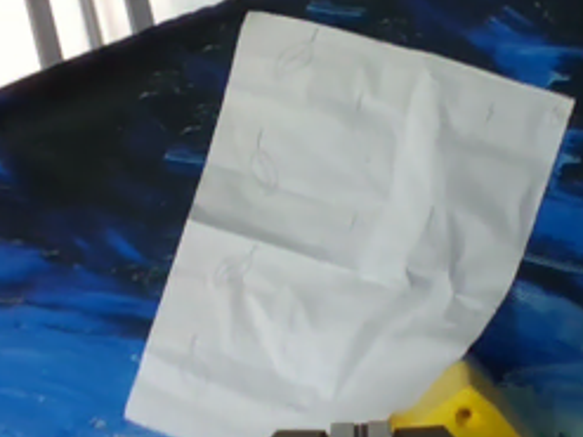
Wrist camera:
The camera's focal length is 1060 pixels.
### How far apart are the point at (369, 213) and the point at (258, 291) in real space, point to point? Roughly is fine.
0.06 m

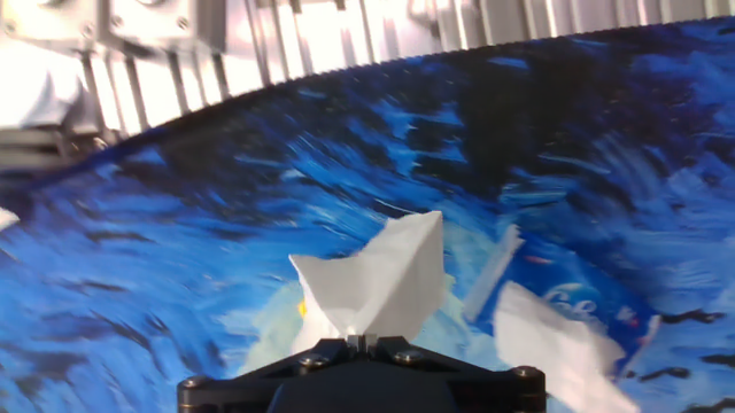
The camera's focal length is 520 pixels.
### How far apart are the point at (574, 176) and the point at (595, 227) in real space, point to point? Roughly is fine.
0.05 m

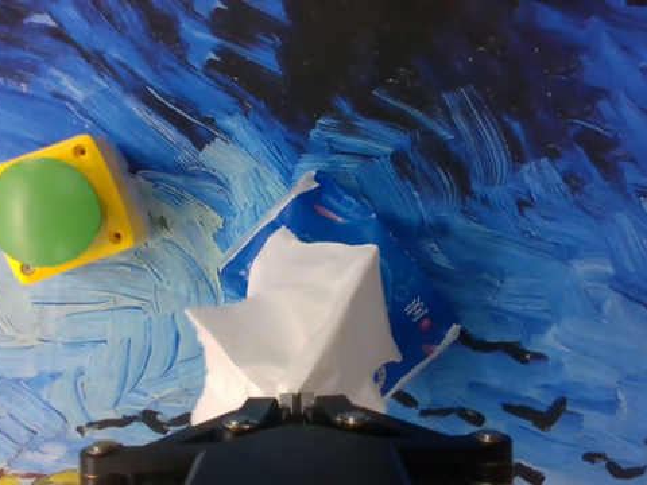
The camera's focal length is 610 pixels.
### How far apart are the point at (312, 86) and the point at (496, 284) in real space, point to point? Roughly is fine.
0.19 m

